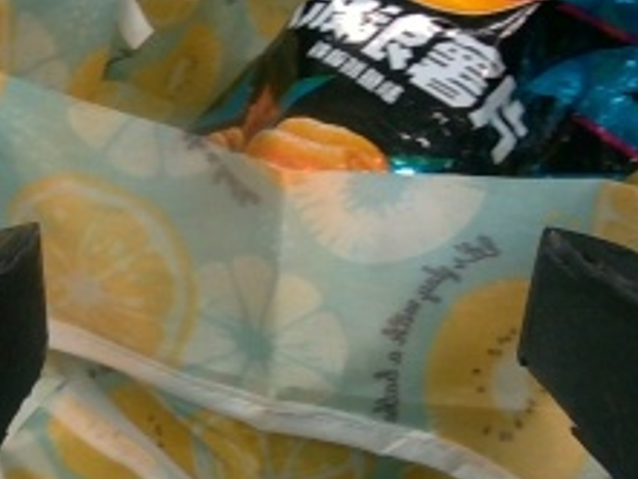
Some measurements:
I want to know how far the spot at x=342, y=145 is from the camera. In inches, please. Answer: 7.3 inches
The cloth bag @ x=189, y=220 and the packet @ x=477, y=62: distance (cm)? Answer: 10.6 centimetres
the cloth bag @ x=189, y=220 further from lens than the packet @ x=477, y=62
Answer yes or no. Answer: no
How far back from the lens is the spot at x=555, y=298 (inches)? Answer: 3.7 inches
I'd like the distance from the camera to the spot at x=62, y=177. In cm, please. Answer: 13.6 centimetres
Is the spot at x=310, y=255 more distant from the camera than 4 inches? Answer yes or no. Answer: yes
